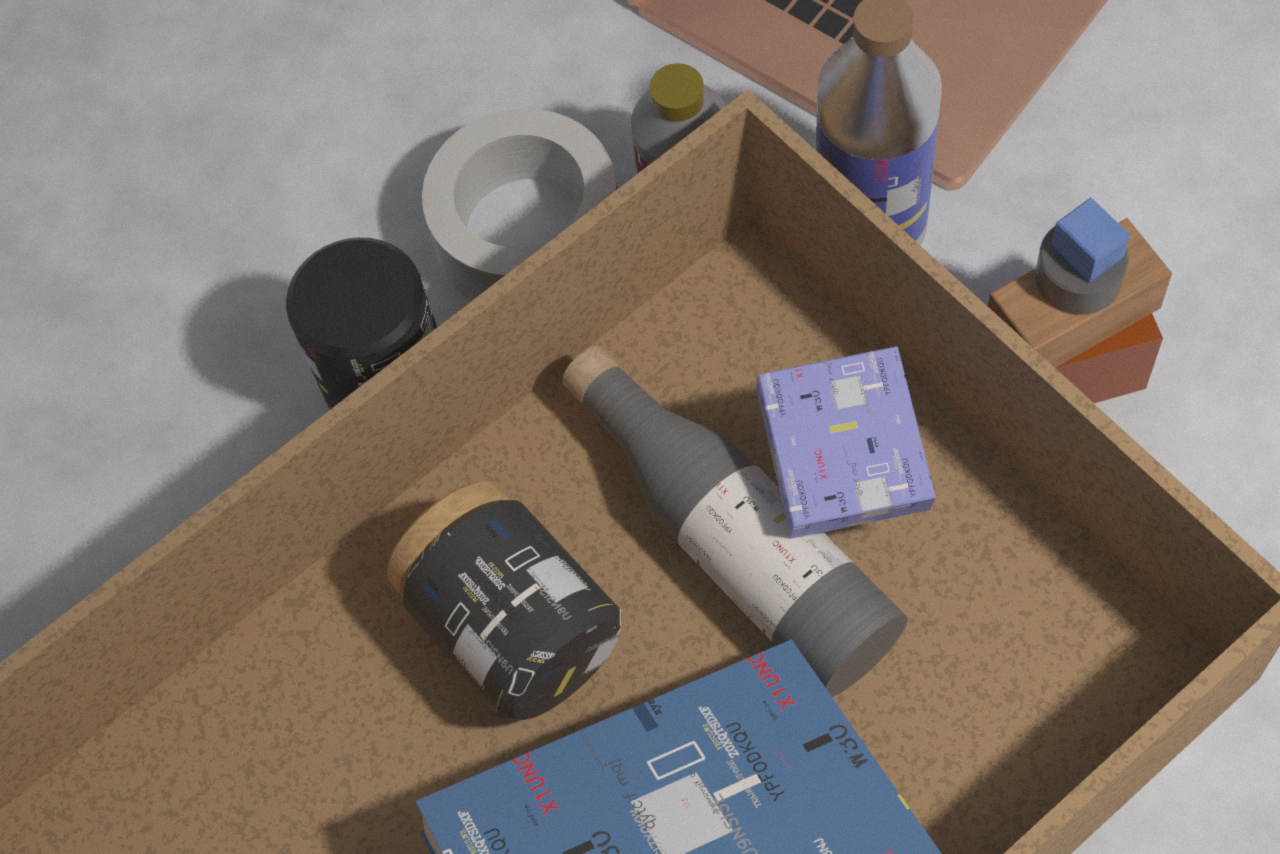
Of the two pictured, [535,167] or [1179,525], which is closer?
[1179,525]

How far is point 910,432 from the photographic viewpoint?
1080 mm

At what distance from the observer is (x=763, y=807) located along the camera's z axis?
1.017 m

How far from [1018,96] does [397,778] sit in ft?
1.787

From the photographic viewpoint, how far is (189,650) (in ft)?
3.744

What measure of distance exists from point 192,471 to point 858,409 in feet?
1.279

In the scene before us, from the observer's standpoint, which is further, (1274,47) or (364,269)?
(1274,47)

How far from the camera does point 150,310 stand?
125.1 centimetres

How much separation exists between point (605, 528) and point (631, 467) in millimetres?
42

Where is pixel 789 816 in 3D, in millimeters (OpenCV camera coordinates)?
(72, 188, 1014)

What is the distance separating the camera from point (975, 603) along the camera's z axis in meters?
1.134

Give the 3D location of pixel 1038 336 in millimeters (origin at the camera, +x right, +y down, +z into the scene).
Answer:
(207, -47, 1090)

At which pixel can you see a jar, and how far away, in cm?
(503, 600), 106.4 cm

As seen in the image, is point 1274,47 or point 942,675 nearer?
point 942,675

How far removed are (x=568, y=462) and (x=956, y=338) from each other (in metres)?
0.230

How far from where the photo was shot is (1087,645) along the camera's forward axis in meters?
1.120

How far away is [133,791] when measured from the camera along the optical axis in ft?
3.676

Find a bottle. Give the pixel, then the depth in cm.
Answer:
[882,113], 109.4 cm

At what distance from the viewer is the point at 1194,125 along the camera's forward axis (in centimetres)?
125.8
